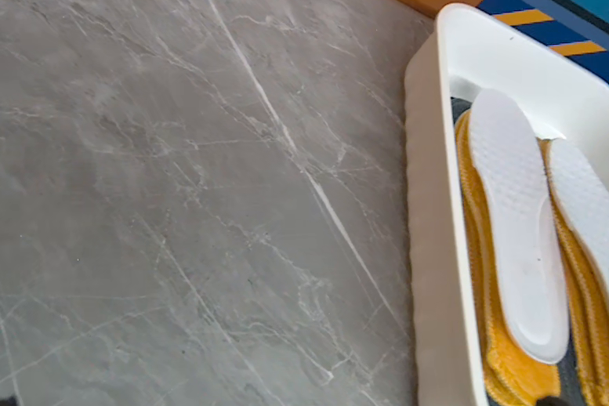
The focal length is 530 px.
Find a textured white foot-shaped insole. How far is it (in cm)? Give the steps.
Position in the image: (502, 140)
Endpoints: (493, 90), (548, 363)
Span in the image = sqrt((548 - 493)^2 + (363 - 90)^2) = 278 px
Physical span ≈ 21.6 cm
Depth = focal length * physical span / span in the image = 530 * 21.6 / 278 = 41.2 cm
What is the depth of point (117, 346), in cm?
27.3
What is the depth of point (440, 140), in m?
0.373
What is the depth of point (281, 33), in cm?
44.6
